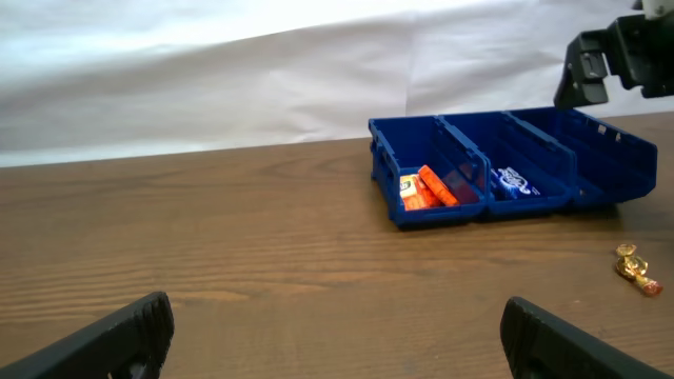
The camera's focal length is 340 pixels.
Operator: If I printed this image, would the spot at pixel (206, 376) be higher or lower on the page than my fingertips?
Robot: lower
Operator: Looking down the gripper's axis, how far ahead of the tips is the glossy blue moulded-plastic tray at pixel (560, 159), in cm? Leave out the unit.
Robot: 30.3
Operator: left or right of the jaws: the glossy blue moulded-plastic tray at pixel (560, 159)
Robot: right
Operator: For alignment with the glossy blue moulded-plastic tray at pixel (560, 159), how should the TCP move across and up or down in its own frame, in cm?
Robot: right by 24.1, down by 6.5
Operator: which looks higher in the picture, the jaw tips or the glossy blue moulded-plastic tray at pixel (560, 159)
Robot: the glossy blue moulded-plastic tray at pixel (560, 159)
